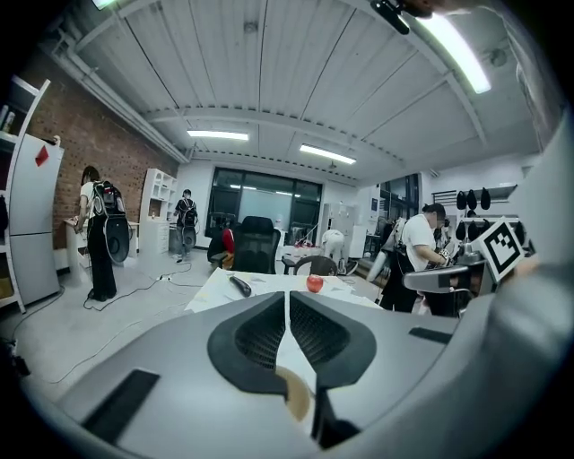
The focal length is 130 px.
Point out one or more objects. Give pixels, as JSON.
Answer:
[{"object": "bowl", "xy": [296, 396]}]

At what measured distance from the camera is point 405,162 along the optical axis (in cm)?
253.9

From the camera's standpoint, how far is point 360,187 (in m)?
4.382

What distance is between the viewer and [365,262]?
11.342 feet

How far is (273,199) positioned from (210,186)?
196.2 cm

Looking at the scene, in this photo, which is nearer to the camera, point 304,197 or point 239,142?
point 239,142

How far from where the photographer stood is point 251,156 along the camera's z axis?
3698 mm

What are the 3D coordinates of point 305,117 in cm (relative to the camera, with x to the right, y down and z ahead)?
(33.8, -190.5, 197.1)

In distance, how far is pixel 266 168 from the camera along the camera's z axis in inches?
153.11

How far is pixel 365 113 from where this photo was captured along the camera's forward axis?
1.580 meters

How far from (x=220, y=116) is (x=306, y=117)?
4.825 feet

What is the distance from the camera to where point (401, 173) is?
2.802m

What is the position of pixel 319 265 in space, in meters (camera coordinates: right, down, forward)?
(0.427, 0.493, 1.651)

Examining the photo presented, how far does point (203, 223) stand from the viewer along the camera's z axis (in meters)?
3.581

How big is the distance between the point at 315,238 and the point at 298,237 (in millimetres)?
604

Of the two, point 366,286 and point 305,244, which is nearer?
point 366,286

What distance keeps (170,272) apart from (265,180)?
11.665ft

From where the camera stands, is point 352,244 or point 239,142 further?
point 352,244
